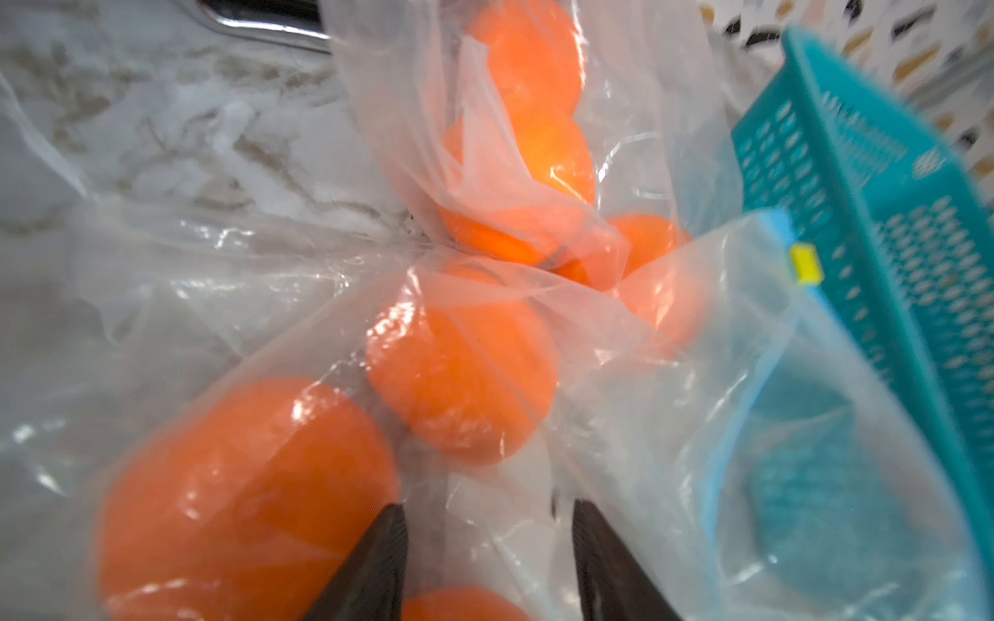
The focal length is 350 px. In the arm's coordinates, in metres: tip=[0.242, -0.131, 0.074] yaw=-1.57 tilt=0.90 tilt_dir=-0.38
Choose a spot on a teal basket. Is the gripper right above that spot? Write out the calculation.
Teal basket: at (840, 158)
Spot straight below the gripper: (428, 498)
Gap right in the picture ≈ 0.184 m
Gap up in the picture ≈ 0.153 m
Picture right, in the arm's axes = (cos(yaw), sin(yaw)) = (cos(-1.57), sin(-1.57)) = (0.001, -1.000)
Picture up, in the arm's axes = (-sin(yaw), cos(yaw)) = (1.000, 0.001)
Move = gap right × picture right + gap up × picture up = 0.184 × (0.001, -1.000) + 0.153 × (1.000, 0.001) = (0.153, -0.184) m
New position = tip + move = (0.242, -0.131) + (0.153, -0.184) = (0.395, -0.315) m
Length of the move = √(0.153² + (-0.184)²) = 0.239 m
Lined up (within 0.02 m)? 0.239 ≥ 0.02, so no
